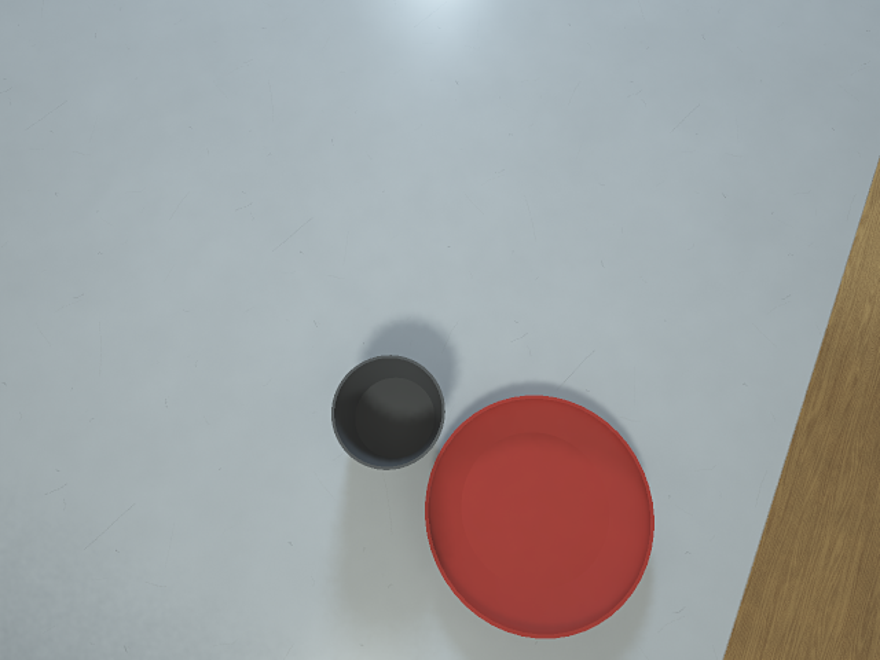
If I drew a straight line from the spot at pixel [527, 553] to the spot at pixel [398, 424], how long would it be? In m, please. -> 0.113
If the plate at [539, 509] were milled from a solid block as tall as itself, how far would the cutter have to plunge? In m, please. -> 0.013
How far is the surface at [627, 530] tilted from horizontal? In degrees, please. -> 25
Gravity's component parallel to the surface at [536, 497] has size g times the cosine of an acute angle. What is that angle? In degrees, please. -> 90
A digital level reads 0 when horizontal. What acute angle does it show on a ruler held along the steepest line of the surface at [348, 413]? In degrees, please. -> 83
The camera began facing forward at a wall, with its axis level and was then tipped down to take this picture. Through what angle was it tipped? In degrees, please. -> 76
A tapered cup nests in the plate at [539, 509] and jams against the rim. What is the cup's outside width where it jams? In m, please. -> 0.134
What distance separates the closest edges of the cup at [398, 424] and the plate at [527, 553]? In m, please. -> 0.007
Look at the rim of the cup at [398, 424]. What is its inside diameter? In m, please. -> 0.061
